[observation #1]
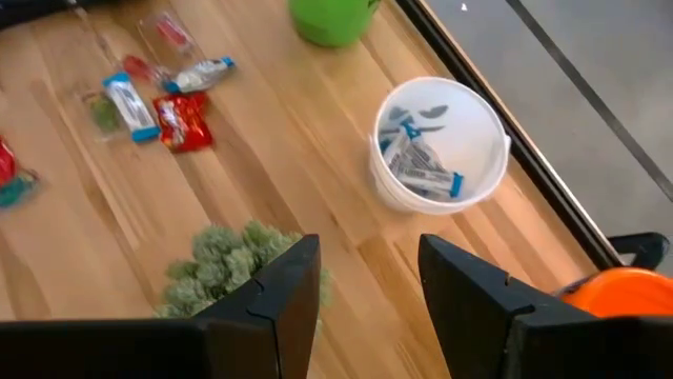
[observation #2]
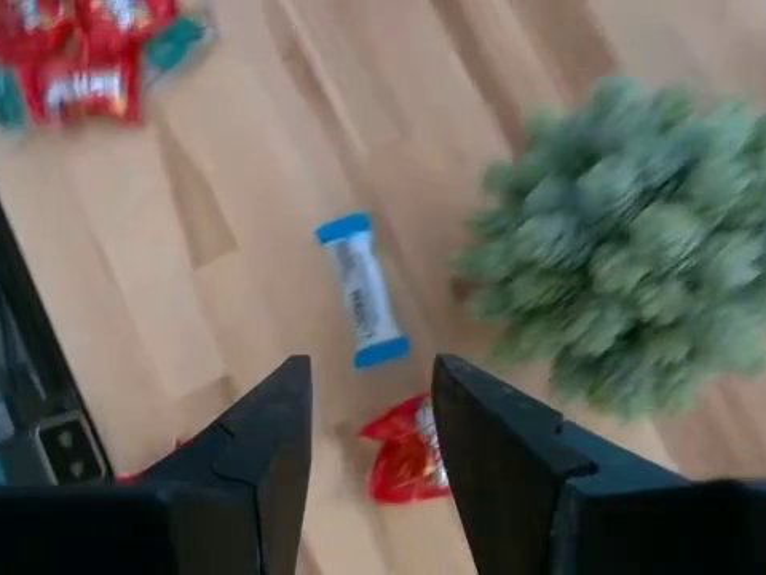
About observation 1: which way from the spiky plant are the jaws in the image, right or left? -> right
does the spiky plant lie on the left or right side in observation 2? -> right
